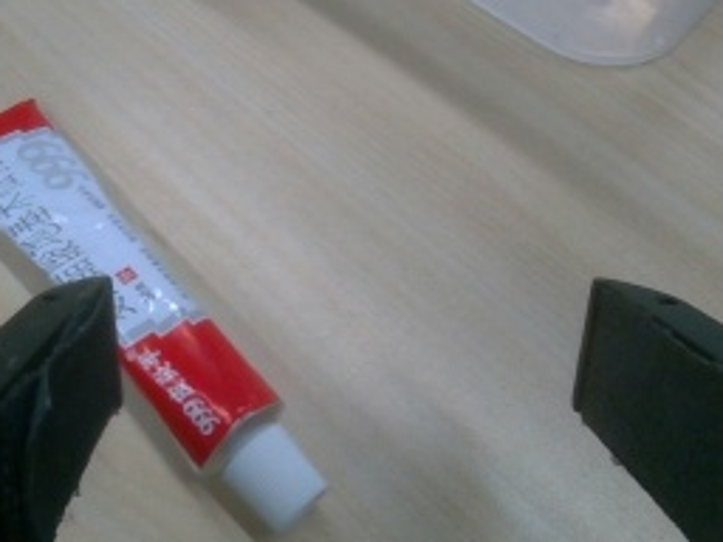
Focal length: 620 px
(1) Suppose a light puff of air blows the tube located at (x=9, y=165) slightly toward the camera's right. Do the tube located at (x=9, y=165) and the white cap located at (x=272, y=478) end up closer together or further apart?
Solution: closer together
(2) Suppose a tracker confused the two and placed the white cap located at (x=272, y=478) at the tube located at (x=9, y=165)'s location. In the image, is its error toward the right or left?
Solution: left
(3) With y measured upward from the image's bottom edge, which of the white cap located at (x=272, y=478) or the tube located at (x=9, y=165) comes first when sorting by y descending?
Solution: the tube
